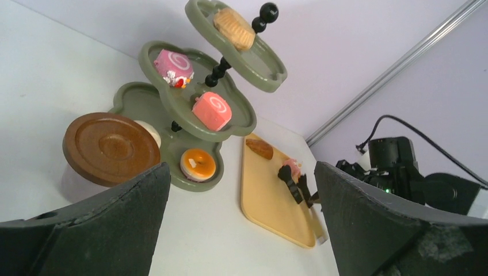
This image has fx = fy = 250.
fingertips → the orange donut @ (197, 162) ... 33.7 centimetres
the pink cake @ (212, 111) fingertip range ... 25.1 centimetres
